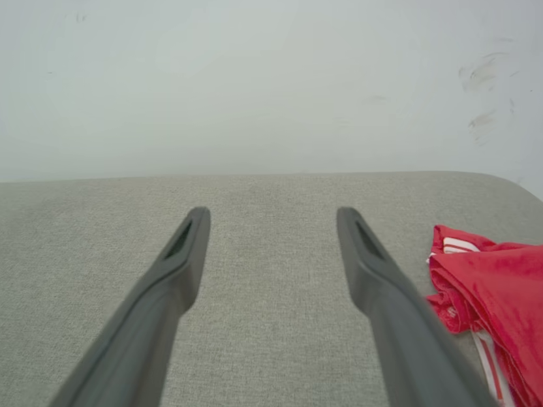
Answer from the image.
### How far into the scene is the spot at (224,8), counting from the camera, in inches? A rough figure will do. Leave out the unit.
22

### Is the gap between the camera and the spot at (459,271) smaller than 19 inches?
Yes.

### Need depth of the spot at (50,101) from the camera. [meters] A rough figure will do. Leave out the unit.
0.67

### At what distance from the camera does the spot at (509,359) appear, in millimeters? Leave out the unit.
216

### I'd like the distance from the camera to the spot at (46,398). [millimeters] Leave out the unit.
233

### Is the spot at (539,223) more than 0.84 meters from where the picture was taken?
No.

